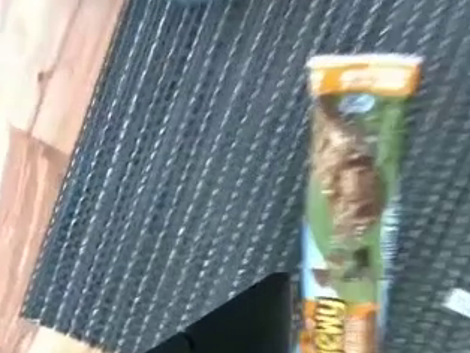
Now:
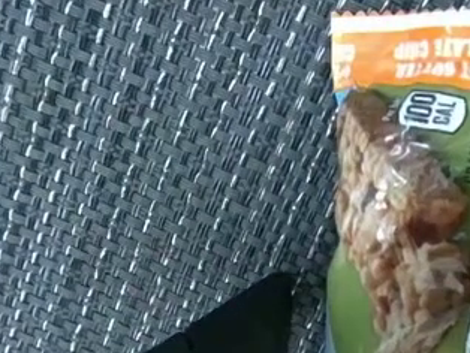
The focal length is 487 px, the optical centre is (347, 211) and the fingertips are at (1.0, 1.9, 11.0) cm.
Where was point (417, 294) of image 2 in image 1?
[350, 194]
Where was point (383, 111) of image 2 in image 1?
[334, 103]
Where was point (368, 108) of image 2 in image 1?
[327, 102]
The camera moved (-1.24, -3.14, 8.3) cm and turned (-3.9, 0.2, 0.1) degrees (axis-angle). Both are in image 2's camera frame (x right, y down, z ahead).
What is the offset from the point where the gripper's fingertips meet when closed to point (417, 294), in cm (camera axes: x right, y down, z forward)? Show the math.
Match in image 1: (350, 194)
Lens distortion: small
With the camera's turn undone = (350, 194) rotated by (3.9, -0.2, -0.1) degrees = (348, 161)
Shift in y = 161 − 294 = -133 px
Pixels from centre = 161 − 211 = -50 px
Depth = (focal length × move down − pixels from centre × move ahead) ÷ shift = (487 × (-3.14) − (-50) × 8.3) ÷ (-133) = (-1529.18 − (-415)) ÷ (-133) = -1114.18 ÷ (-133) = 8.4 cm
Right of the camera = (x − centre x) × depth ÷ focal length = (417 − 347) × 8.4 ÷ 487 = 1.2 cm
Down from the camera = (y − centre y) × depth ÷ focal length = (294 − 211) × 8.4 ÷ 487 = 1.4 cm
From the fingertips = (right, down, depth) − fingertips = (1.2, 1.4, 8.4) − (1.0, 1.9, 11.0) = (0.2, -0.5, -2.6) cm
Between the fingers? maybe
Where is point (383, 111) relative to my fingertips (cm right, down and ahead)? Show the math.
Match in image 1: (334, 103)
Lens distortion: small
With the camera's turn undone = (334, 103) rotated by (3.9, -0.2, -0.1) degrees = (332, 68)
Shift in x = 332 − 383 = -51 px
Pixels from centre = 332 − 347 = -15 px
Depth = (focal length × move right − pixels from centre × move ahead) ÷ shift = (487 × (-1.24) − (-15) × 8.3) ÷ (-51) = (-603.88 − (-124.5)) ÷ (-51) = -479.38 ÷ (-51) = 9.4 cm
Right of the camera = (x − centre x) × depth ÷ focal length = (383 − 347) × 9.4 ÷ 487 = 0.7 cm
Down from the camera = (y − centre y) × depth ÷ focal length = (111 − 211) × 9.4 ÷ 487 = -1.9 cm
From the fingertips = (right, down, depth) − fingertips = (0.7, -1.9, 9.4) − (1.0, 1.9, 11.0) = (-0.3, -3.8, -1.6) cm
Between the fingers? no
